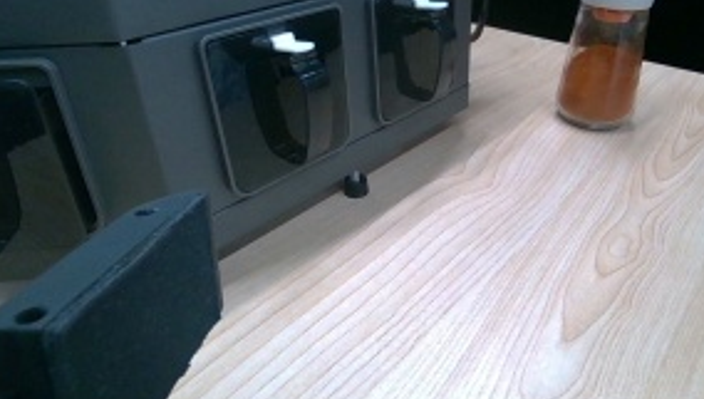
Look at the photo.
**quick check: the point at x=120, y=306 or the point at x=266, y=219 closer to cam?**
The point at x=120, y=306

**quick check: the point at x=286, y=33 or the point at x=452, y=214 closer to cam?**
The point at x=286, y=33

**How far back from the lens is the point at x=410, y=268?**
0.260 m

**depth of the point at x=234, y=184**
0.247 m

